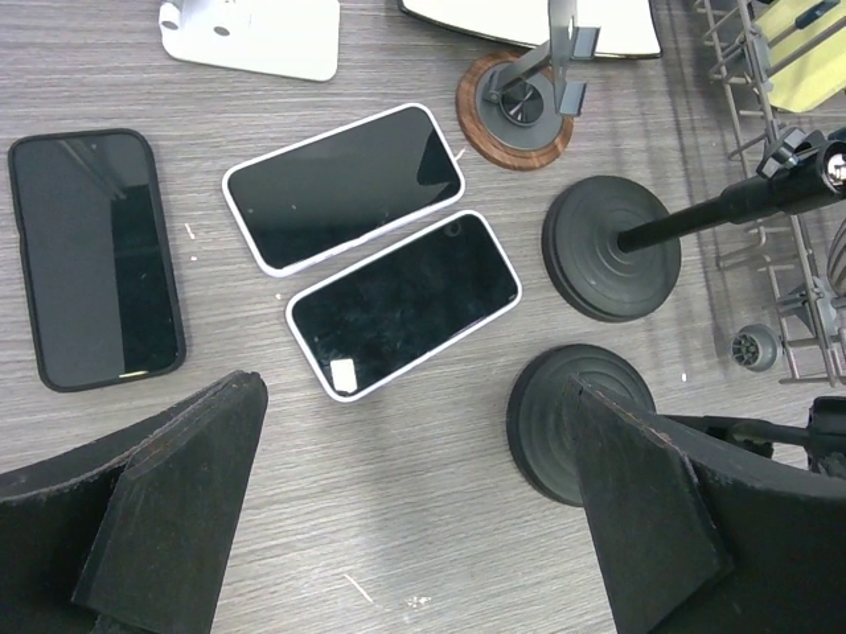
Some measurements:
camera depth of the black phone at (95, 258) (cm): 29.7
lateral gap to the wooden-based stand at (516, 112) (cm; use signs: + is right): 7.3
the wooden-based stand at (516, 112) camera depth (cm): 37.6
the black phone at (95, 258) side relative to gripper (left/right): left
